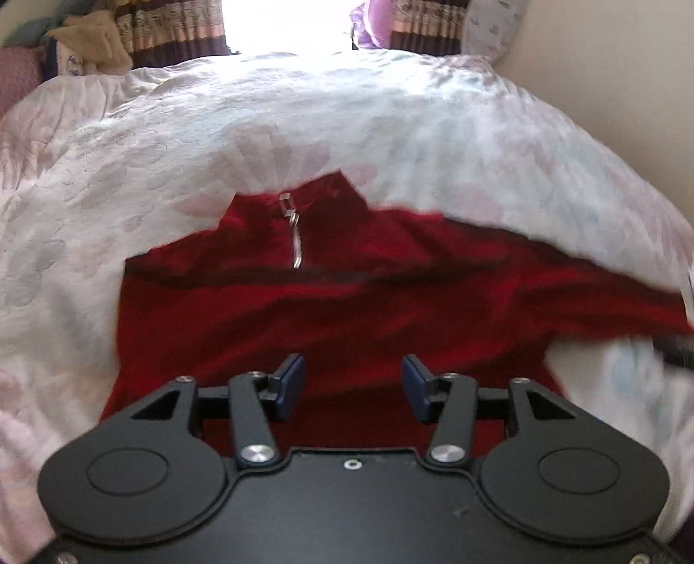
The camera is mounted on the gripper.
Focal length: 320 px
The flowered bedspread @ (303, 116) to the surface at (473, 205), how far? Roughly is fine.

39 centimeters

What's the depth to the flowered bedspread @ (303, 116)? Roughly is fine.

60 centimeters

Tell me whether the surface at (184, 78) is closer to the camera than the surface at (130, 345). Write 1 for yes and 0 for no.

0

